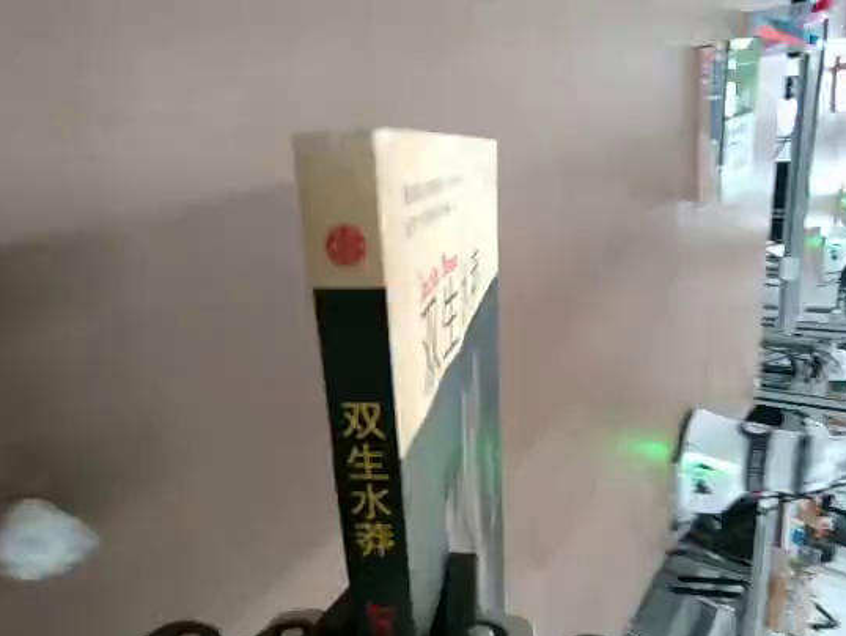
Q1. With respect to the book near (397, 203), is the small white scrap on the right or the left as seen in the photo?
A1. left

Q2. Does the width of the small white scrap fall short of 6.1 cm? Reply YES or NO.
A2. YES

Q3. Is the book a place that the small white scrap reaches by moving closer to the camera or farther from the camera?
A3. closer

